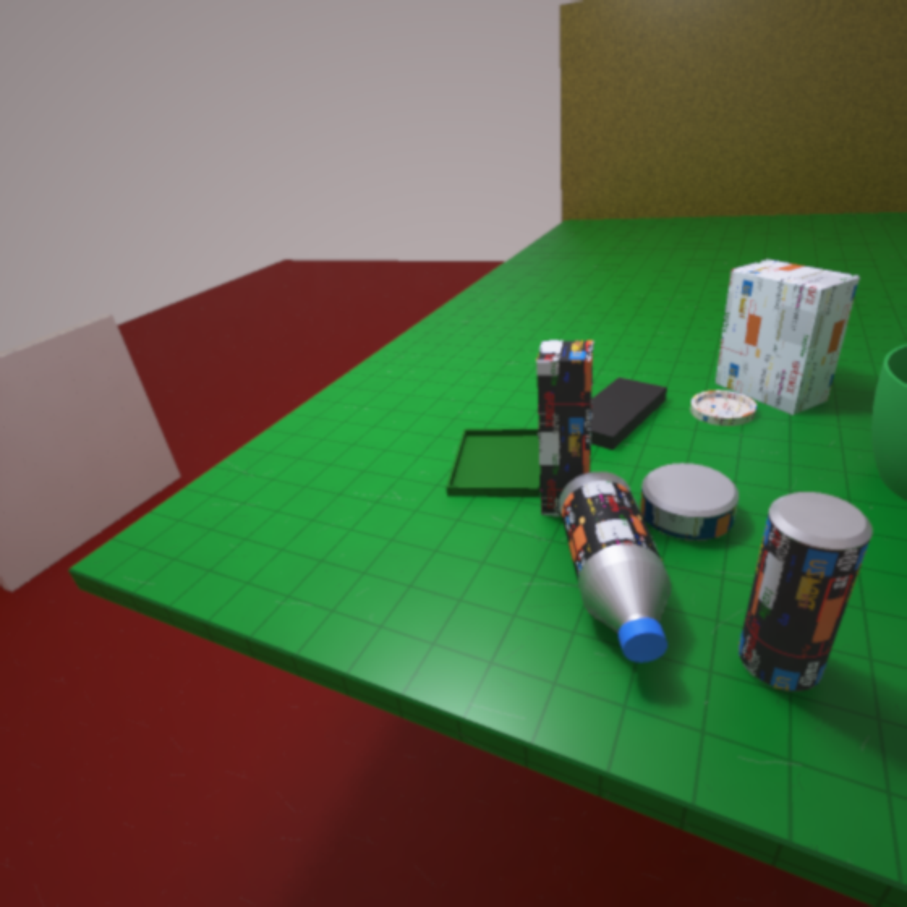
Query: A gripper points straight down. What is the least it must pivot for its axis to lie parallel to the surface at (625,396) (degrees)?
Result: 90
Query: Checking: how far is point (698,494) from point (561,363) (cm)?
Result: 18.0
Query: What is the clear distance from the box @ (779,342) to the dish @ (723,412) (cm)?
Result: 1.8
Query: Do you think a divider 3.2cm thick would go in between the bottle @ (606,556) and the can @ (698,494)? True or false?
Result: False.
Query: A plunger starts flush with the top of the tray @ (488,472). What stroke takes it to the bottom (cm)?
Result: 1.0
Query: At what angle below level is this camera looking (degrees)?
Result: 31
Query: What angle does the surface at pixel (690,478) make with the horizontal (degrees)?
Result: 0
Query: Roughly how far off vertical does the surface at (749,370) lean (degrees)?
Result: 0
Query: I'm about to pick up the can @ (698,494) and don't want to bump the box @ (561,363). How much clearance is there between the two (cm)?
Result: 5.0
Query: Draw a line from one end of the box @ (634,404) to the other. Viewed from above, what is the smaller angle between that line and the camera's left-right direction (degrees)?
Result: 49
